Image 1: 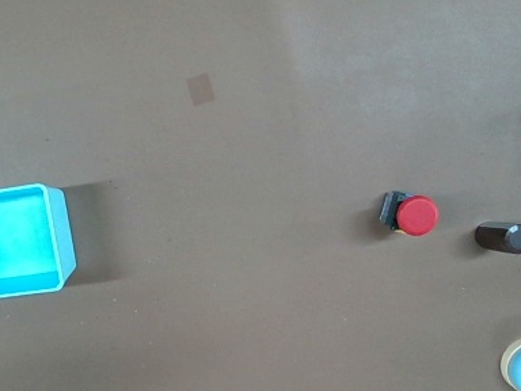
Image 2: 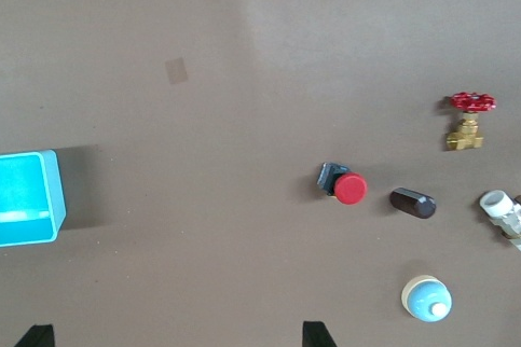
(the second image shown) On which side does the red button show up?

Right

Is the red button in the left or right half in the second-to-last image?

Right

